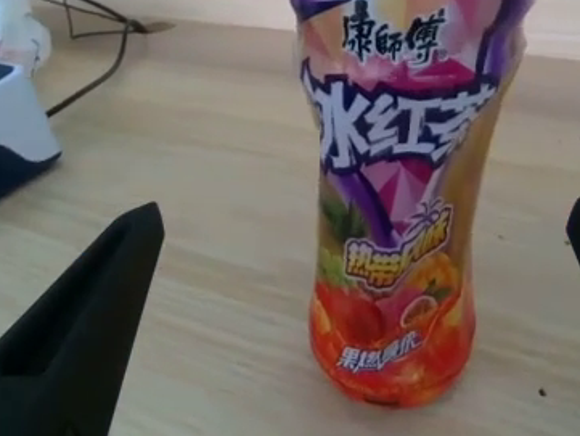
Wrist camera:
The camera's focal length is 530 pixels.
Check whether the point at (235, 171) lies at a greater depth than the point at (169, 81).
no

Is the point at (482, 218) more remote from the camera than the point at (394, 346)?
yes

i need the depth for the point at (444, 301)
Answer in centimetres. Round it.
18 centimetres

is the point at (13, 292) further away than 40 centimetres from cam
no

